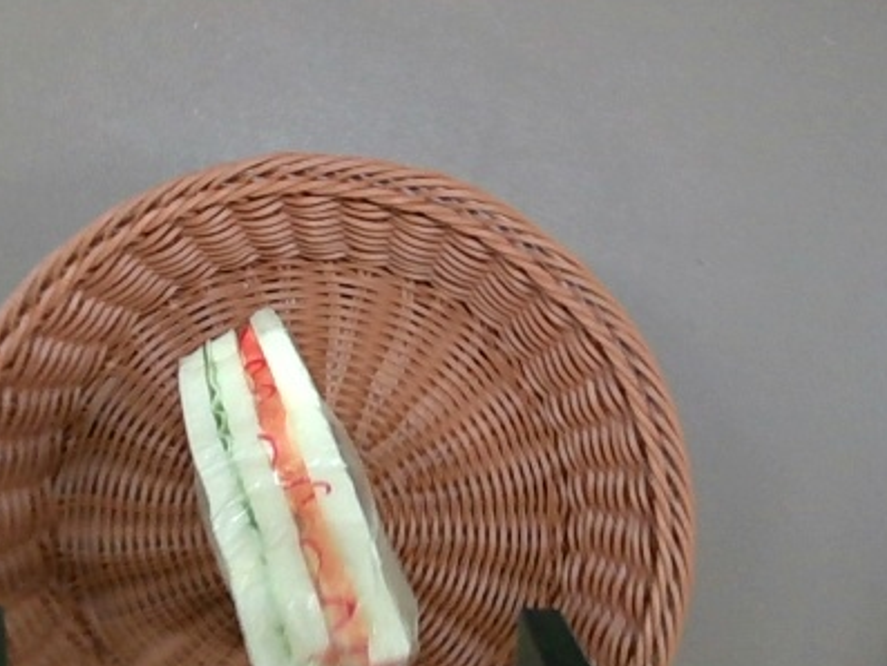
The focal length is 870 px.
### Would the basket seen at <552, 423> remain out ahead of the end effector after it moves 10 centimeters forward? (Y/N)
Y.

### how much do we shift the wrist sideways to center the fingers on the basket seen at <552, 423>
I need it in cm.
That's 10.8 centimeters right.

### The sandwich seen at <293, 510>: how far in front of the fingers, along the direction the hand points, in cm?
I'd say 11.6 centimeters.

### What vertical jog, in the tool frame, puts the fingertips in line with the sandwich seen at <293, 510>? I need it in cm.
Shift 2.1 centimeters down.

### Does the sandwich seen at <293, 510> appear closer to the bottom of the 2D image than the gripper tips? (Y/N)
N.

